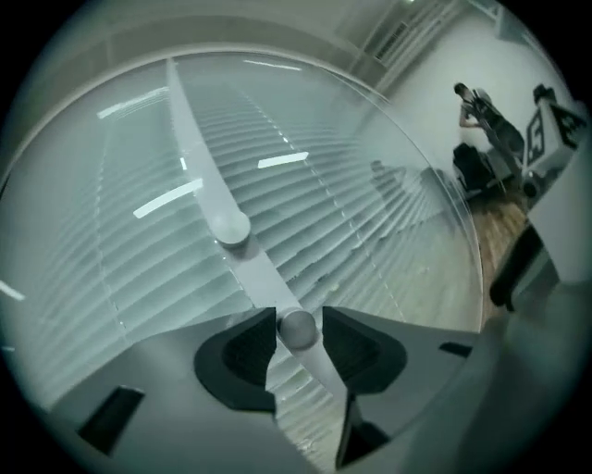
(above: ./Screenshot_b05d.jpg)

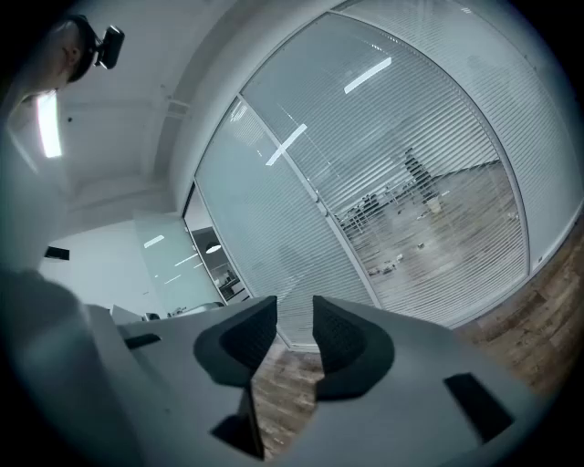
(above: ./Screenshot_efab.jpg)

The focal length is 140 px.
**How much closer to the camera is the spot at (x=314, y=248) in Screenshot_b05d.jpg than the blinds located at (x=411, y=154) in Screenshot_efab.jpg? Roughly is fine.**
35 centimetres

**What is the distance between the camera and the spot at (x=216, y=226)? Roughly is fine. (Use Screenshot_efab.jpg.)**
Approx. 147 centimetres

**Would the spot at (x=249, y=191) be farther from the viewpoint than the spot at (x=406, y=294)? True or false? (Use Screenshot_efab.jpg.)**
True

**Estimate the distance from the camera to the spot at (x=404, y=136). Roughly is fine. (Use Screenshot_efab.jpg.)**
Approx. 52 centimetres

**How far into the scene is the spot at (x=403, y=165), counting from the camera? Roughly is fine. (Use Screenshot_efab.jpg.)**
Approx. 56 centimetres

